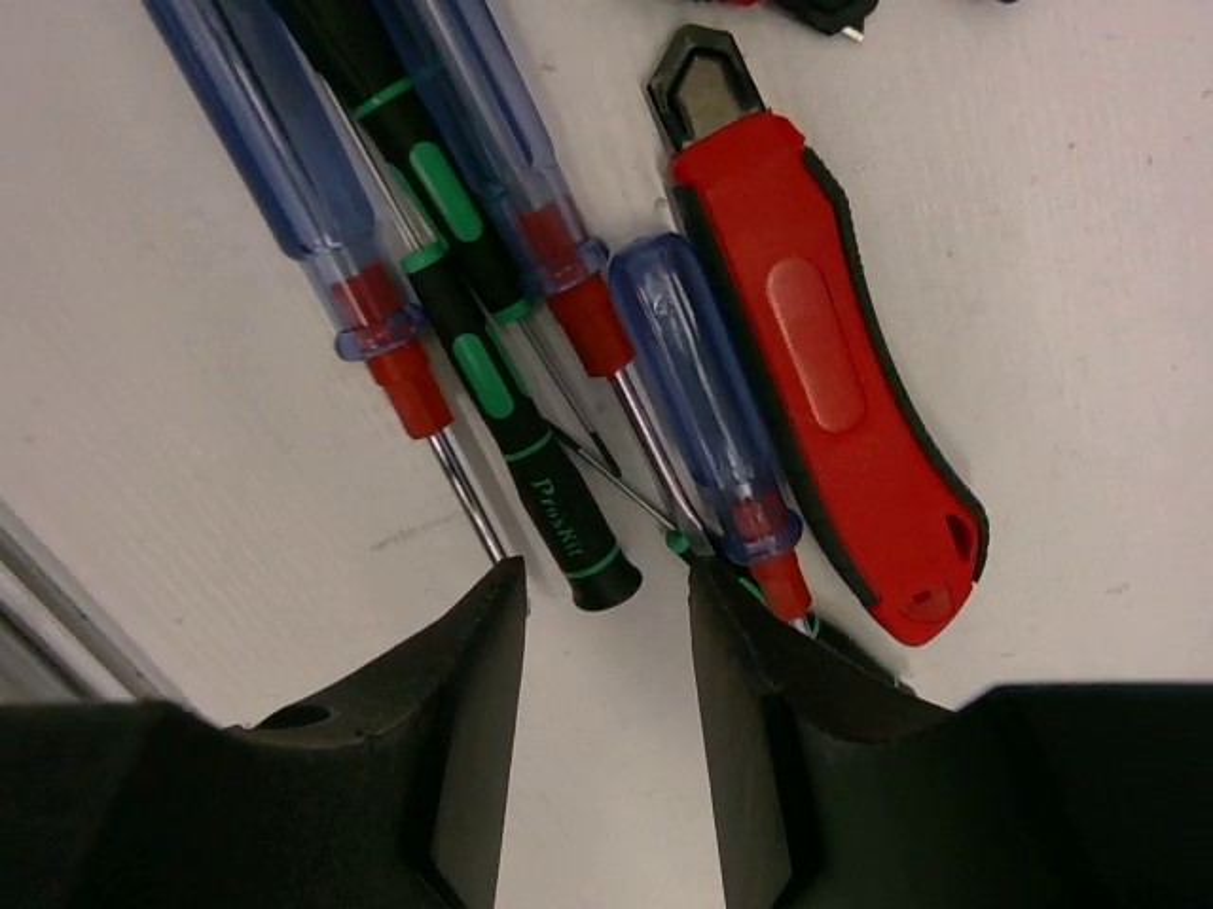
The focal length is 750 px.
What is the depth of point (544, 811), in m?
0.246
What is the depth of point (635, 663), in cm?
22.1
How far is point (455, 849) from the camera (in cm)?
8.3
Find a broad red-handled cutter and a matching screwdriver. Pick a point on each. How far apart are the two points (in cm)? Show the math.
Broad red-handled cutter: at (895, 519), depth ≈ 18.3 cm
Matching screwdriver: at (234, 52), depth ≈ 13.1 cm
Offset in the image plane ≈ 16.3 cm
Depth offset = 18.3 - 13.1 = 5.2 cm
Straight-line distance = sqrt(offset in the image plane^2 + depth offset^2) = sqrt(16.3^2 + 5.2^2) = 17.1 cm
